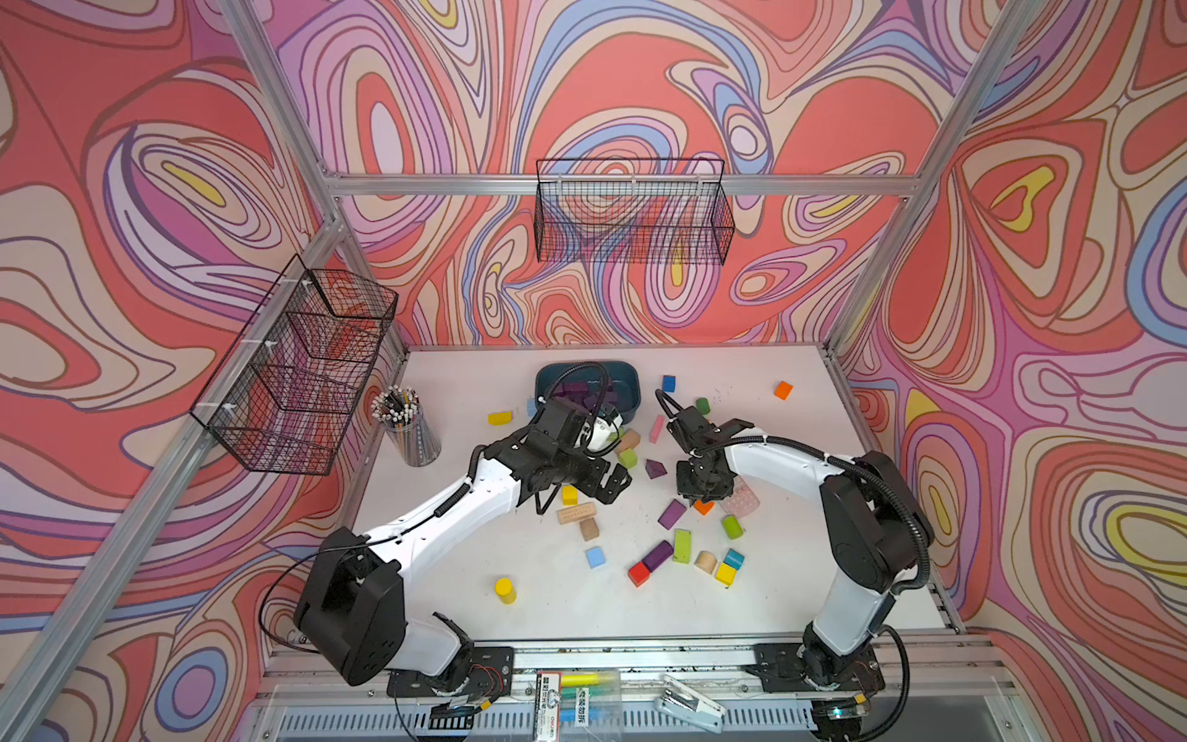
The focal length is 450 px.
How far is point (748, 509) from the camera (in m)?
0.929
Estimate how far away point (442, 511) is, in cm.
48.3
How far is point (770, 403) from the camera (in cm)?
112.4
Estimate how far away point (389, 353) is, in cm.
122.9
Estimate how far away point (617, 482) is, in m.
0.718
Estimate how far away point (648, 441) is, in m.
1.041
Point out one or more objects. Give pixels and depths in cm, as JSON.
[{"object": "purple brick", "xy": [675, 511], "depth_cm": 92.6}, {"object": "purple long brick", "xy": [663, 550], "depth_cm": 86.1}, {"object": "natural wood long block", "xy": [586, 510], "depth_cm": 92.1}, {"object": "natural wood small block", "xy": [590, 529], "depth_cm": 88.4}, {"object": "yellow wooden cylinder", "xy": [504, 587], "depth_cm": 78.7}, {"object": "pen holder cup", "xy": [399, 411], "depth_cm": 86.7}]
